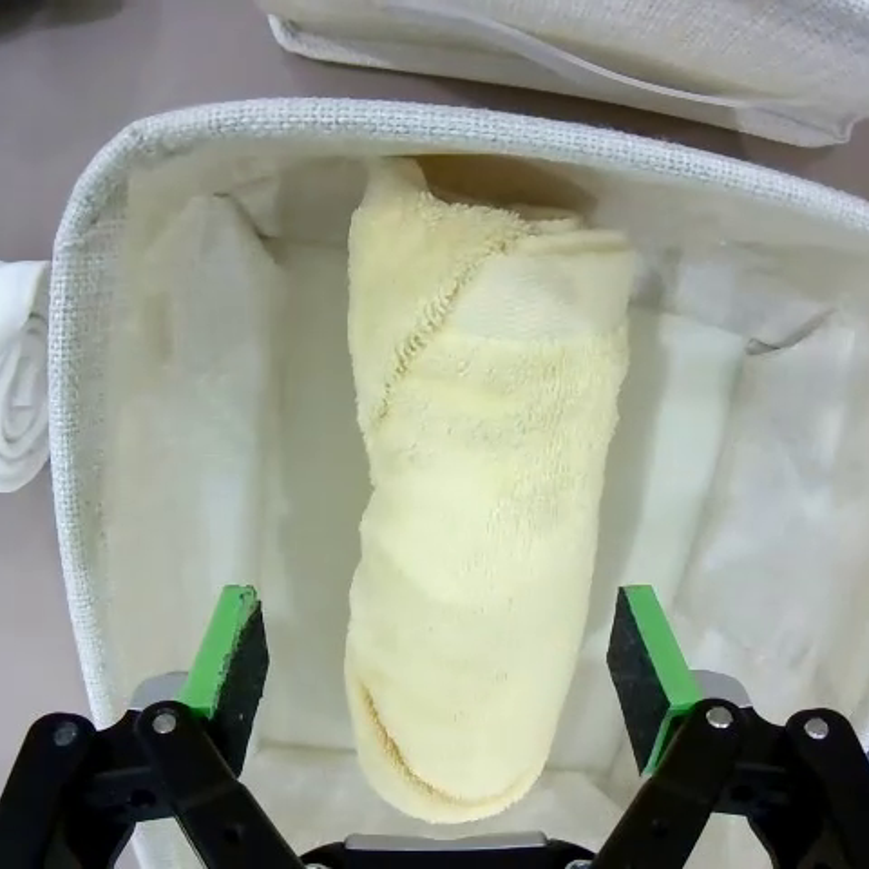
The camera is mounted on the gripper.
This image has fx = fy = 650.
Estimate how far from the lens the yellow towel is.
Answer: The depth is 0.158 m.
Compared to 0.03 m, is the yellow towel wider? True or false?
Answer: true
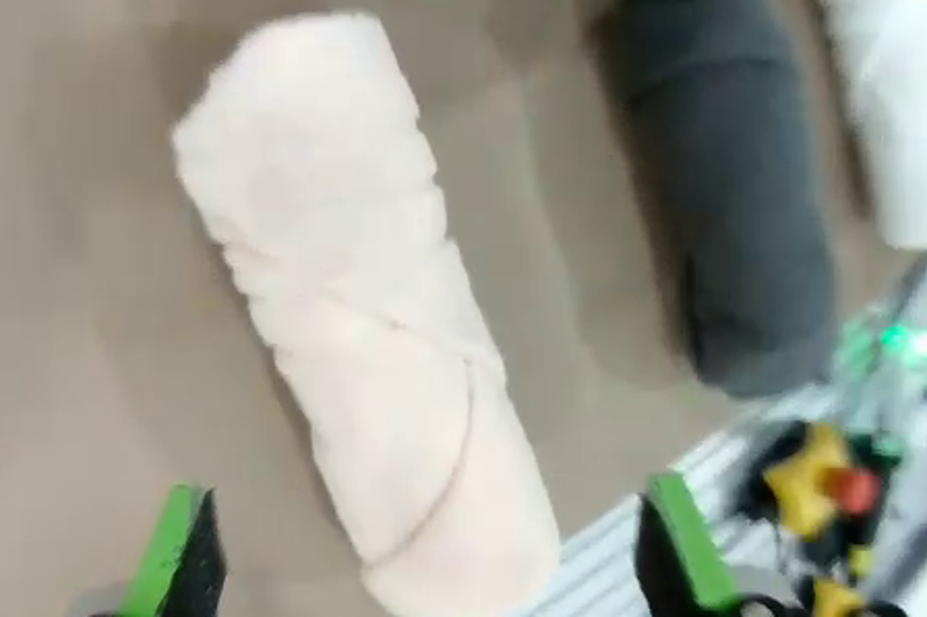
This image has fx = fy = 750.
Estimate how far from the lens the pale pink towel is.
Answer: The depth is 0.221 m.
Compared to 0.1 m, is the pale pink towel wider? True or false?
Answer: false
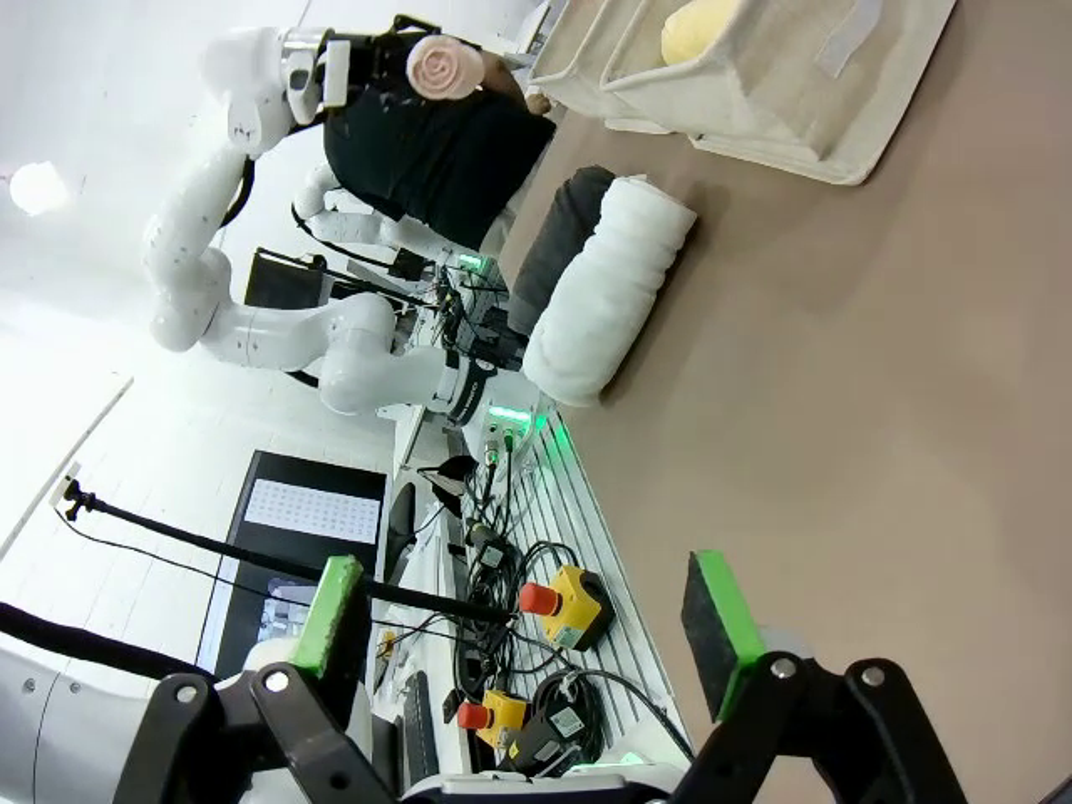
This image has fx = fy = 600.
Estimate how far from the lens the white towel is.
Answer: The depth is 0.505 m.
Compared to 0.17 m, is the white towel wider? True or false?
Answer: false
